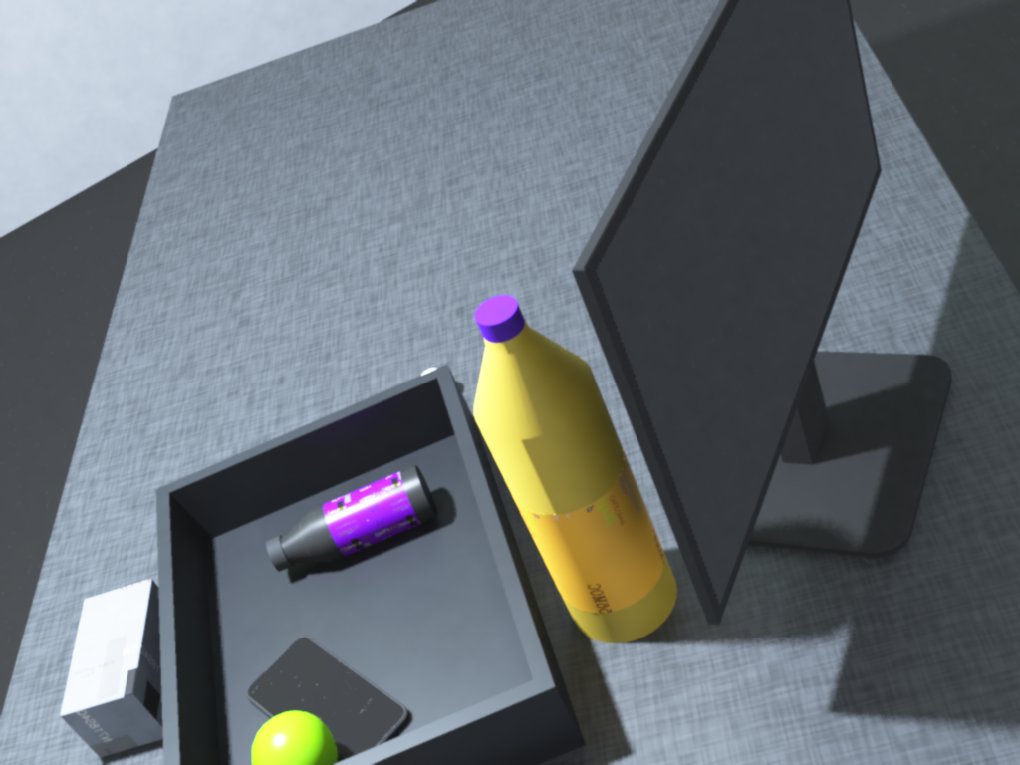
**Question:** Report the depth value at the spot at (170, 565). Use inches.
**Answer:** 46.3 inches.

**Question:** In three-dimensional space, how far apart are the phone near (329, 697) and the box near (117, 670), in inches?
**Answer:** 7.2 inches.

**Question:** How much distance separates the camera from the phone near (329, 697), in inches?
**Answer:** 42.9 inches.

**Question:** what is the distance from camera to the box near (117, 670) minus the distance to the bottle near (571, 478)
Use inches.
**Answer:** 7.4 inches.

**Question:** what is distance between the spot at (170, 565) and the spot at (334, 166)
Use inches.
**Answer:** 29.6 inches.

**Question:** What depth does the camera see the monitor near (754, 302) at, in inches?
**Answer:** 36.9 inches.

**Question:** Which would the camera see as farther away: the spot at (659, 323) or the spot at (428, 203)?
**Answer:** The spot at (428, 203).

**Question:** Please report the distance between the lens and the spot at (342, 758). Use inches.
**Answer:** 40.9 inches.

